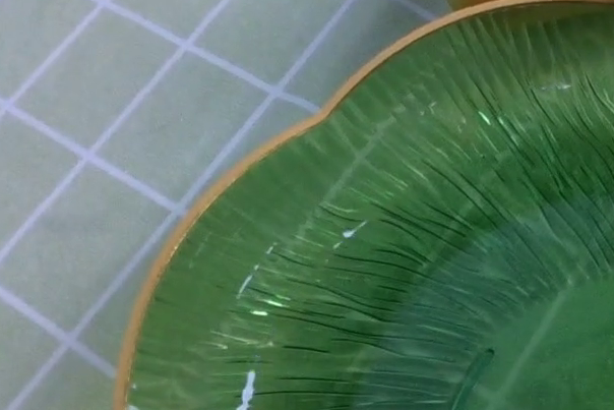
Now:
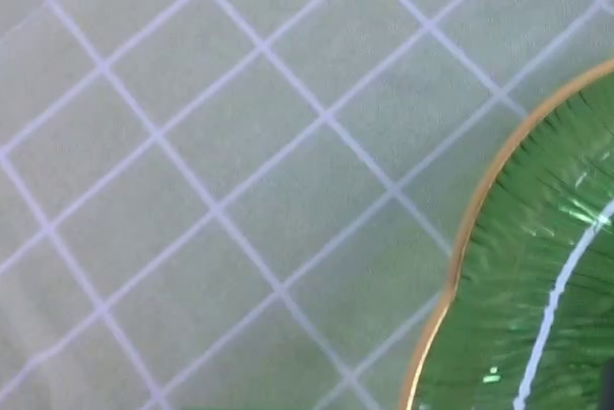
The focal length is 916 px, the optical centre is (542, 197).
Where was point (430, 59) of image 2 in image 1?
[94, 191]
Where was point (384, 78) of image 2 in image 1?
[46, 222]
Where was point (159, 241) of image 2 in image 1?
out of view
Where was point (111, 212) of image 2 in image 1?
out of view
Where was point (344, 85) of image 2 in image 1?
out of view
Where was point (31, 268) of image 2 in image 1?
out of view
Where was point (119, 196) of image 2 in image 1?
out of view
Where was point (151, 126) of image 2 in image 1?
out of view
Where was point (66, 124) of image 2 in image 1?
out of view
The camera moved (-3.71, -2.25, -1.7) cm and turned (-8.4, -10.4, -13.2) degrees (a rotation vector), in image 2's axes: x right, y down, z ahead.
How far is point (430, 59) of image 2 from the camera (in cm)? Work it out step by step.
In image 1: (94, 191)
Lens distortion: small
Corrected for the turn = (94, 191) rotated by (8.4, 10.4, 13.2) degrees = (305, -18)
Disparity in x = 305 - 430 = -125 px
Pixels from centre = 305 - 542 = -237 px
Depth = (focal length * move right - pixels from centre * move ahead) / disparity = (916 * (-3.71) - (-237) * (-1.7)) / (-125) = (-3398.36 - 402.9) / (-125) = -3801.26 / (-125) = 30.4 cm
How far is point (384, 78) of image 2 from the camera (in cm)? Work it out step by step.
In image 1: (46, 222)
Lens distortion: small
Corrected for the turn = (46, 222) rotated by (8.4, 10.4, 13.2) degrees = (259, 2)
Disparity in x = 259 - 384 = -125 px
Pixels from centre = 259 - 542 = -283 px
Depth = (focal length * move right - pixels from centre * move ahead) / disparity = (916 * (-3.71) - (-283) * (-1.7)) / (-125) = (-3398.36 - 481.1) / (-125) = -3879.46 / (-125) = 31.0 cm
